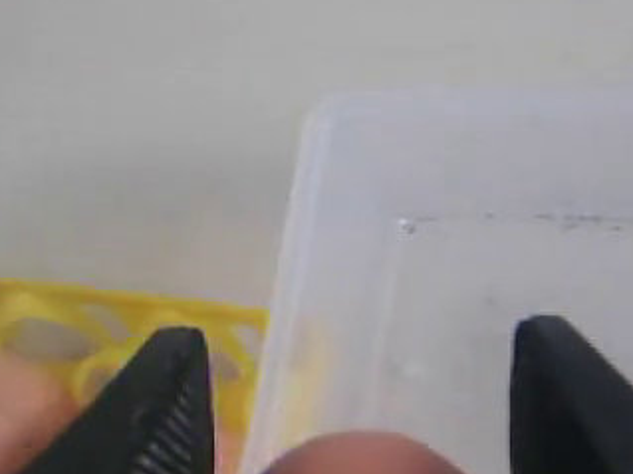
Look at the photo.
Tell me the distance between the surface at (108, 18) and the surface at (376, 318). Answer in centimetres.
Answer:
16.2
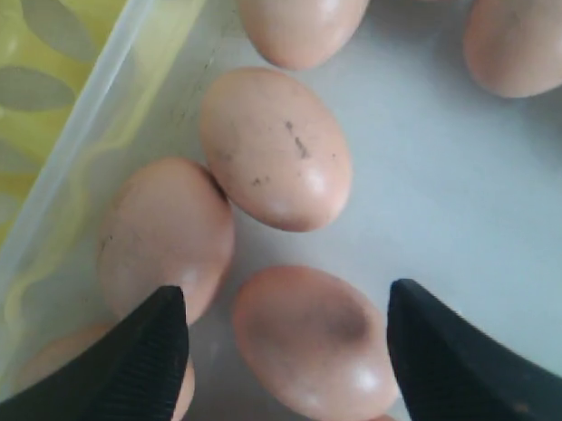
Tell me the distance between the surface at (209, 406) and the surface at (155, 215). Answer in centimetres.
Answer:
8.9
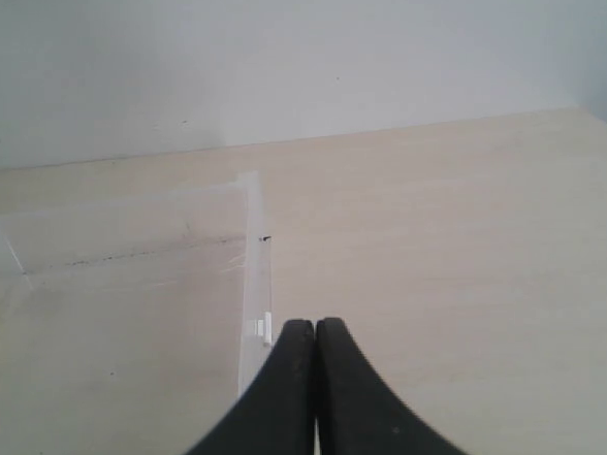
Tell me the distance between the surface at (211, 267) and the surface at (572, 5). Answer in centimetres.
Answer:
54.9
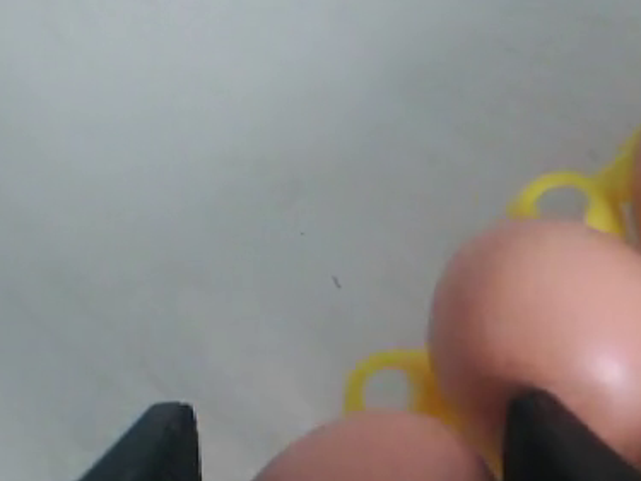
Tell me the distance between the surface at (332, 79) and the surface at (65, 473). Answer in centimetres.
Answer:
13.0
